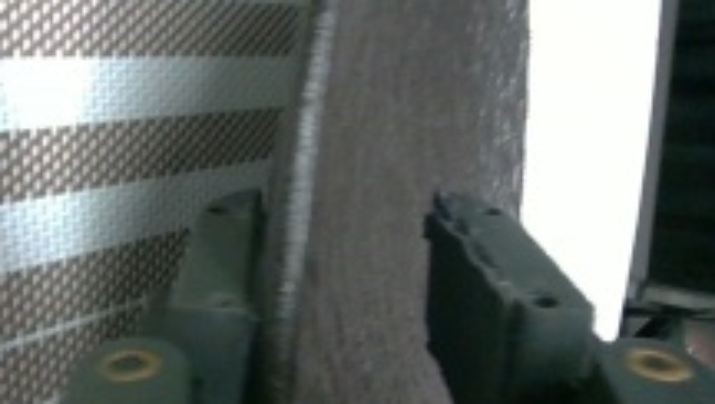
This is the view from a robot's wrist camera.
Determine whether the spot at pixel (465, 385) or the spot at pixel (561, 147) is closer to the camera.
the spot at pixel (465, 385)
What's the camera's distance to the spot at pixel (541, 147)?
300 mm
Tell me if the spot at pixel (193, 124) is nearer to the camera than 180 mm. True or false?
true
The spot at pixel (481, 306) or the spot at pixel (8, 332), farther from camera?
the spot at pixel (8, 332)
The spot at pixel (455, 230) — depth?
96 mm
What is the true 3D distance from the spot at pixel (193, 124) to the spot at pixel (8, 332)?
52 mm
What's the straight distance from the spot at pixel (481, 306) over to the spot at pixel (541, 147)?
227 mm
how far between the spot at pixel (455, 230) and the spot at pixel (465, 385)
20 mm
